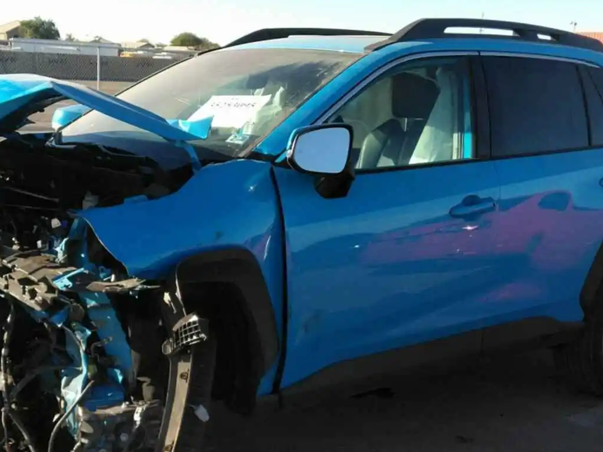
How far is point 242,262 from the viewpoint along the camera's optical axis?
308cm

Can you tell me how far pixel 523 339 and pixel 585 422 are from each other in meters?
0.75

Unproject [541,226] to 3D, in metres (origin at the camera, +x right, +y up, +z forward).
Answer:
(1.20, -0.01, 4.31)

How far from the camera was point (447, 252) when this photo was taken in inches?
152

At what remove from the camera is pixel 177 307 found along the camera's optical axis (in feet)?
9.14

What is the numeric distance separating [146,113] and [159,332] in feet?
2.71

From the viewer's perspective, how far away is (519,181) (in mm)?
4205

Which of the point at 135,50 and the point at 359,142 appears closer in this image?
the point at 359,142

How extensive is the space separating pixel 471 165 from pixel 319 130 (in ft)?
3.59

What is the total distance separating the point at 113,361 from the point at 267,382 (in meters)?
0.75

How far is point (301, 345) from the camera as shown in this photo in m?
3.38

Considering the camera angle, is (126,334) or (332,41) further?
(332,41)

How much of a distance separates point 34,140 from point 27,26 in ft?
220

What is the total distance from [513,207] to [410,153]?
62 centimetres

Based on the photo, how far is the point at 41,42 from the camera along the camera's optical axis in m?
24.1

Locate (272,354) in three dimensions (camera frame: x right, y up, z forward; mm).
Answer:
(-113, -493, 3210)

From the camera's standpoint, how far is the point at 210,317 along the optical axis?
3163 mm

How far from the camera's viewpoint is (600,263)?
470 centimetres

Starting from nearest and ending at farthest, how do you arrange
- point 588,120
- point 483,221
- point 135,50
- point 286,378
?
point 286,378, point 483,221, point 588,120, point 135,50

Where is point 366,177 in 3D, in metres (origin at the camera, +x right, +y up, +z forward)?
(0.27, 0.20, 3.60)

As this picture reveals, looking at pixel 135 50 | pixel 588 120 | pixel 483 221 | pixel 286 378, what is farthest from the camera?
pixel 135 50

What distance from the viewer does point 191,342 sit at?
271 cm

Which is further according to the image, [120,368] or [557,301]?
[557,301]
